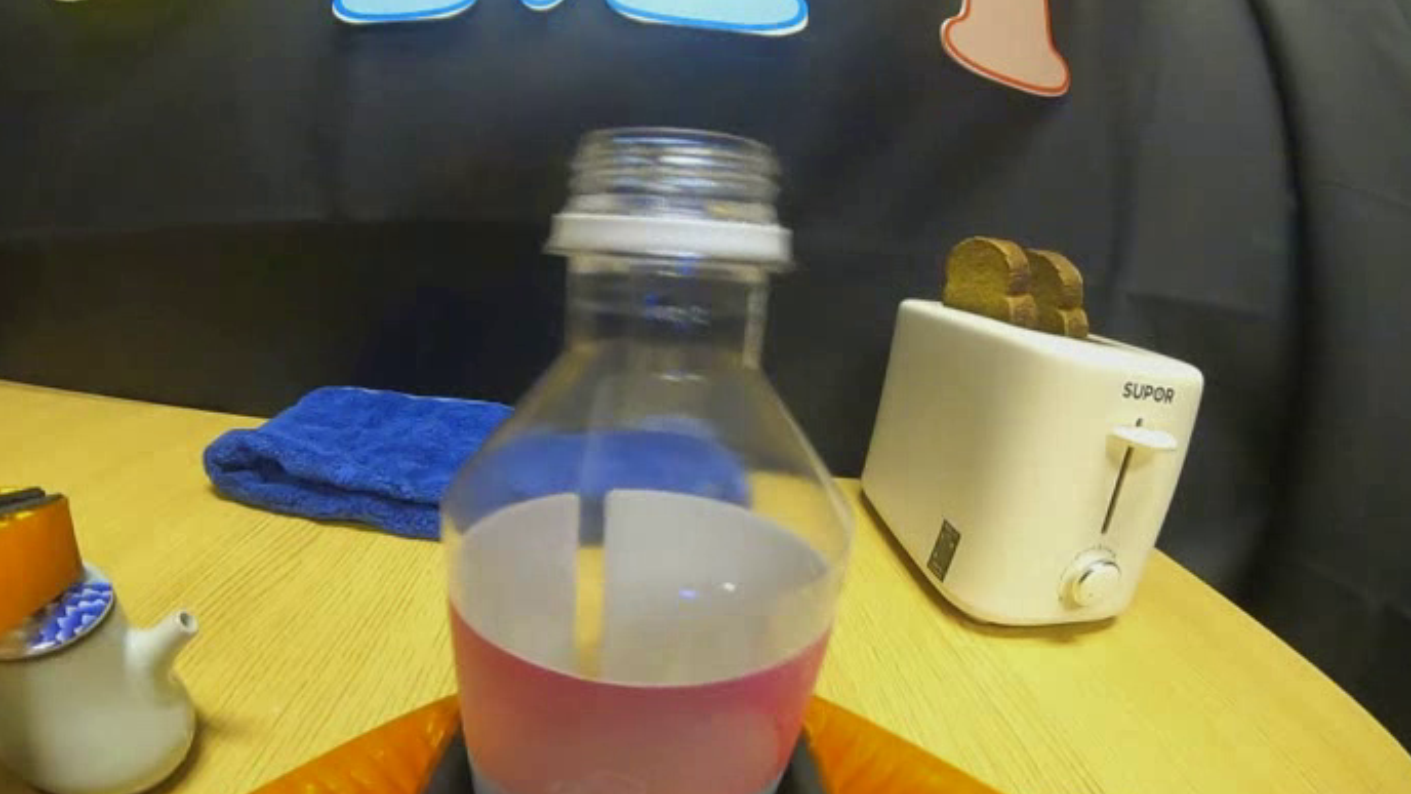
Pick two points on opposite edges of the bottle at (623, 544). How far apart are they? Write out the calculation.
Physical span ≈ 4.8 cm
Endpoints: (444, 544), (848, 544)
Apparent span = 848 − 444 = 404 px
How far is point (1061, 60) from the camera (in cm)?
39.2
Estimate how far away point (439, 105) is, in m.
0.405
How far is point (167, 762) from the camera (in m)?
0.133
